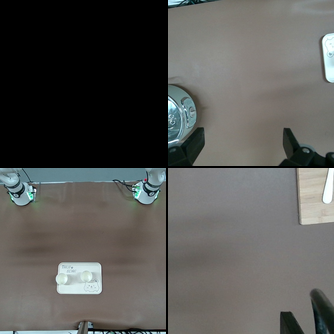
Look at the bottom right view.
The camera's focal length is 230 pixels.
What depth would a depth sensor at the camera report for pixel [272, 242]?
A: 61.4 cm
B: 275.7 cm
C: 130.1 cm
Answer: A: 61.4 cm
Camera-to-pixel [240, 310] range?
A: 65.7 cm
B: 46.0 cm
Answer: A: 65.7 cm
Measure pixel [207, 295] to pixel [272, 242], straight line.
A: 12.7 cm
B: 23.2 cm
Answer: B: 23.2 cm
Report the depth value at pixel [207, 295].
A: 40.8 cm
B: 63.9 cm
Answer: B: 63.9 cm
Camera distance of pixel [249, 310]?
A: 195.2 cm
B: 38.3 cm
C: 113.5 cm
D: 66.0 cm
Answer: D: 66.0 cm
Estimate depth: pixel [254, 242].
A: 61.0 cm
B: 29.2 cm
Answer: A: 61.0 cm
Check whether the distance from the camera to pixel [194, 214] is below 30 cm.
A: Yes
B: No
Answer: B: No
